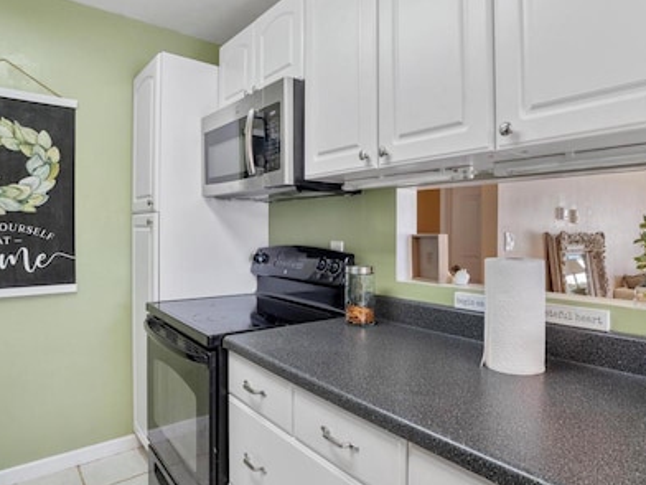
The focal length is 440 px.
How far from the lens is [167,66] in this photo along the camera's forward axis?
85.4 inches

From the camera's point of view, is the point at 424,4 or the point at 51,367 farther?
the point at 51,367

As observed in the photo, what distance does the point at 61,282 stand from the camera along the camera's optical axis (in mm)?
2280

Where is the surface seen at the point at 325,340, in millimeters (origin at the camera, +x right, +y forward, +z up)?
(9, 1476, -322)

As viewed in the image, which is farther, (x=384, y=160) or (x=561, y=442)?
(x=384, y=160)

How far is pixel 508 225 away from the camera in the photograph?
5.67 ft

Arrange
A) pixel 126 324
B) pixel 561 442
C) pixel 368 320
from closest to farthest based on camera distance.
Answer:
pixel 561 442
pixel 368 320
pixel 126 324

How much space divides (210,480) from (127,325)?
127 centimetres

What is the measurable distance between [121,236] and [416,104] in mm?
1904

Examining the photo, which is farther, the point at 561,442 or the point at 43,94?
the point at 43,94

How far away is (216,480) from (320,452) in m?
0.61

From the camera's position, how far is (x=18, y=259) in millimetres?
2167

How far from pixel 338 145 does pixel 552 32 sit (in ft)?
2.43

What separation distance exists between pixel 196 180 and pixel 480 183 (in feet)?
4.73

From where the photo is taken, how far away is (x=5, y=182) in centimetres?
211

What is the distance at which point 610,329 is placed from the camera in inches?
46.5

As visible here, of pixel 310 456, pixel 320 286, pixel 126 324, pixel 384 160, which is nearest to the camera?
pixel 310 456

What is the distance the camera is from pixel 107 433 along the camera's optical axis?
97.8 inches

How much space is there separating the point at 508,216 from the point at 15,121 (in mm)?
2331

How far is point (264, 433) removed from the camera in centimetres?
132

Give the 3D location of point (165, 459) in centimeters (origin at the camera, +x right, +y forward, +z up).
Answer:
(-67, 193, -92)

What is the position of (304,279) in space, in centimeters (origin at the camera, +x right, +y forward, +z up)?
(-9, 212, -17)

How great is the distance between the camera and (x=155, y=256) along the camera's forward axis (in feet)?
7.22
